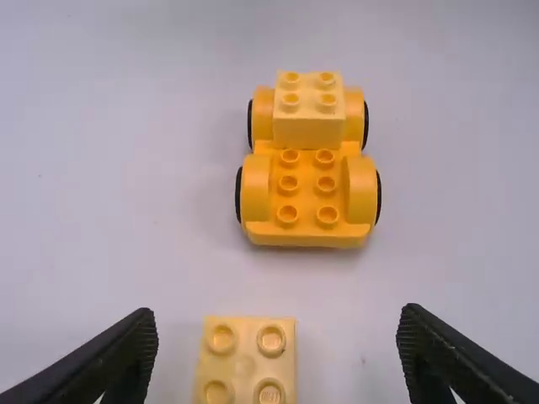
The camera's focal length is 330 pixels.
The vertical direction in the picture that takes the seated block at column 309, row 126 to the loose block at column 245, row 366 is down.
Side of the seated block at column 309, row 126 the gripper is on (as seen in the image): left
The correct sideways move for the gripper to avoid the loose block at column 245, row 366 is to the right.
